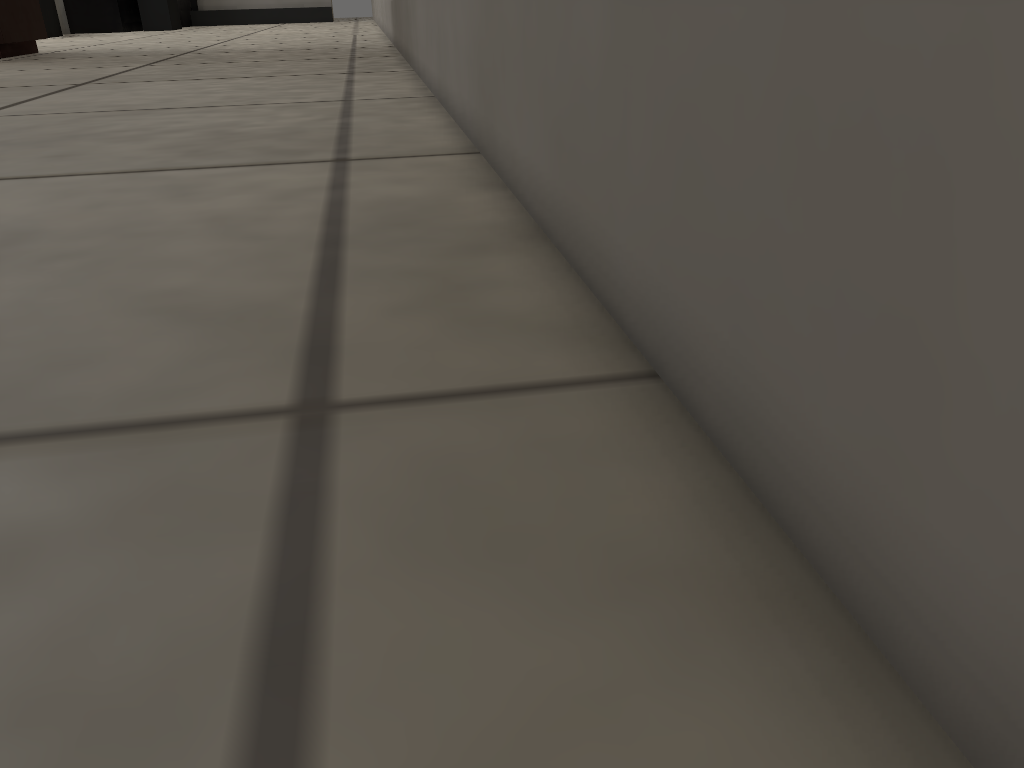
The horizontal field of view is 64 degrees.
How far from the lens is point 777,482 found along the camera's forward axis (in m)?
0.26

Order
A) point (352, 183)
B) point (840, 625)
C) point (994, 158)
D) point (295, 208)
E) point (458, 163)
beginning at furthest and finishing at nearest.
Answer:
point (458, 163) → point (352, 183) → point (295, 208) → point (840, 625) → point (994, 158)

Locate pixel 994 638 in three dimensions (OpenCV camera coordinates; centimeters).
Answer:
(9.8, 5.2, 16.8)

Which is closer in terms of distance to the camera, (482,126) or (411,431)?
(411,431)

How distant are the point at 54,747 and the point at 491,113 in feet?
2.29

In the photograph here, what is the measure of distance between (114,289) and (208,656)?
349 millimetres

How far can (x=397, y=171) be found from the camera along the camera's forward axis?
816 millimetres

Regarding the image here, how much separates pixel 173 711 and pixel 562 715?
93mm

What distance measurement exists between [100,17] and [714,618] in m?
6.79

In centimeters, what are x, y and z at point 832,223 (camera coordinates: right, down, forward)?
(8.3, -4.1, 21.3)

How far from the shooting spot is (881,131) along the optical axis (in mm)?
189

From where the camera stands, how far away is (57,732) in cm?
19.3

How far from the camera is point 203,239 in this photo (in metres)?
0.60

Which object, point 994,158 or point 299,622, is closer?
point 994,158

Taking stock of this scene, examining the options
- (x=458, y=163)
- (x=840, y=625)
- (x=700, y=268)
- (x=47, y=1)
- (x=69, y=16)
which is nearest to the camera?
(x=840, y=625)

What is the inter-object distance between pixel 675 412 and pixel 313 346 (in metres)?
0.18

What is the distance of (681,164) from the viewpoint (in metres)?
0.31

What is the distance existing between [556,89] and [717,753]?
42.0 centimetres

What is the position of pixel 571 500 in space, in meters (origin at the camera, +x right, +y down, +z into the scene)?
(0.020, 0.039, 0.276)

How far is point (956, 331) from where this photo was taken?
17.0cm

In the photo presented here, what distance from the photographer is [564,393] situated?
0.35 metres

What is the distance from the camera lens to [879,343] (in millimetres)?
198

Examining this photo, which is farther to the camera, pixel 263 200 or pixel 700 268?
pixel 263 200
